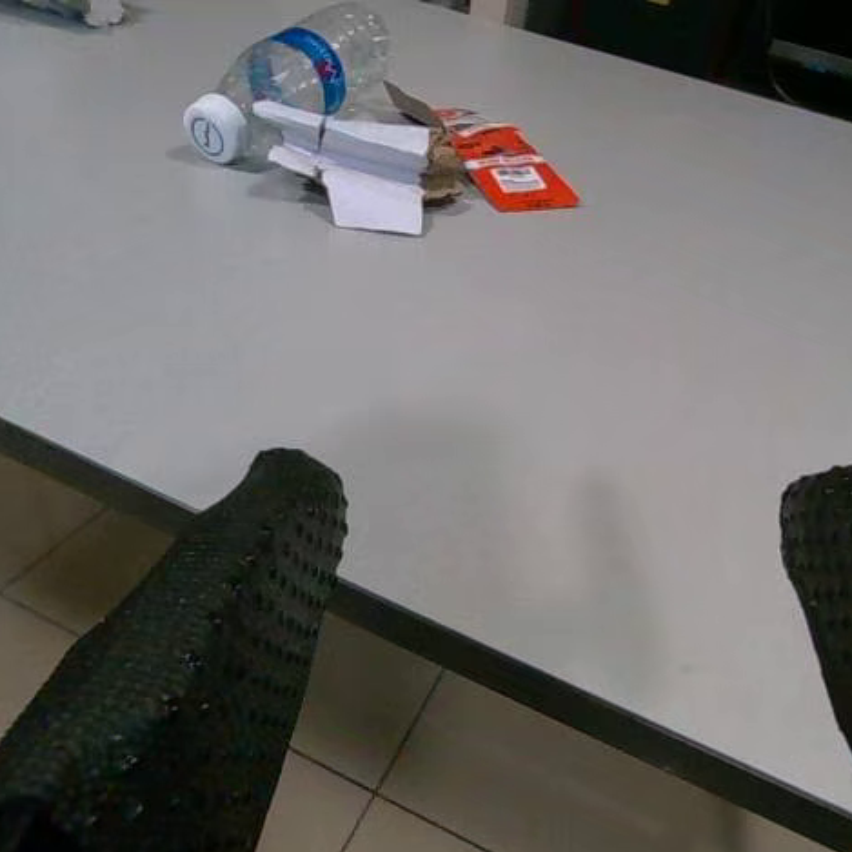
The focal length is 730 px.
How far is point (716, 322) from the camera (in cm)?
36.2
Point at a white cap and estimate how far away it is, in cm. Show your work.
Location: (213, 118)
Endpoints: (196, 146), (238, 111)
Apparent size = √((238 − 196)² + (146 − 111)²) = 55 px
Actual size ≈ 2.8 cm
Depth = focal length × actual size ÷ apparent size = 730 × 2.8 ÷ 55 = 37.2 cm
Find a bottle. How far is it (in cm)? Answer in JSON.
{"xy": [309, 68], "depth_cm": 41.4}
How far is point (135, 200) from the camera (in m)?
0.357
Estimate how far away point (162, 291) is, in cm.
30.2
